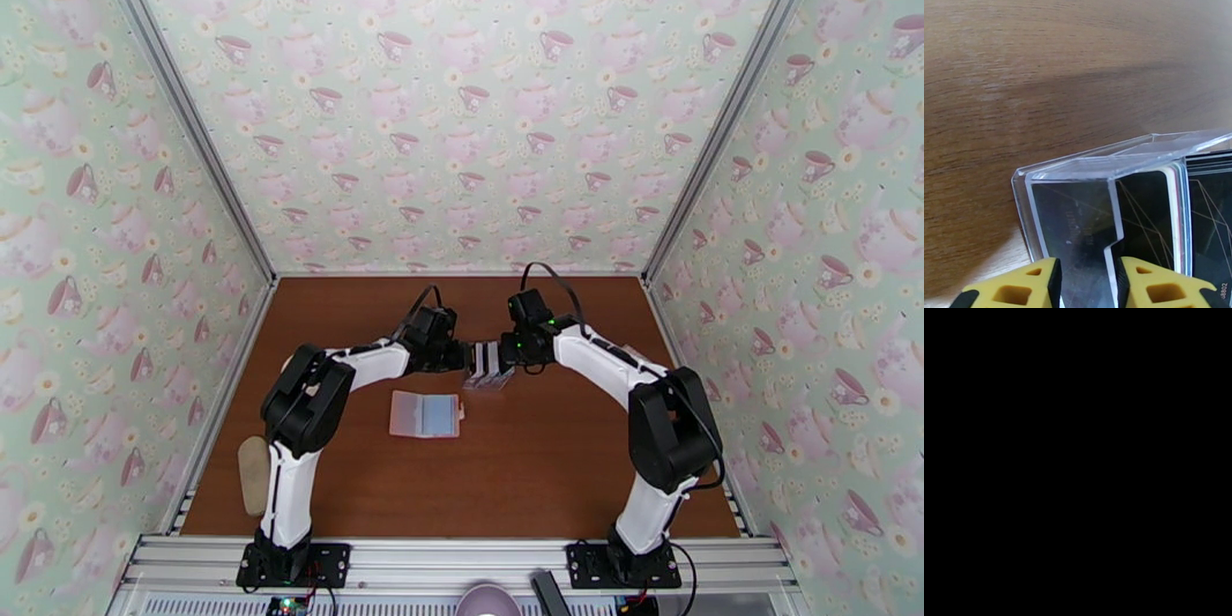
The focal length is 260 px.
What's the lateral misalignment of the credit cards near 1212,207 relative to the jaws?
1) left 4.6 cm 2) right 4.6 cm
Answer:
2)
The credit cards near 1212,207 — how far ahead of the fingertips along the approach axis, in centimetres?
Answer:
1.0 cm.
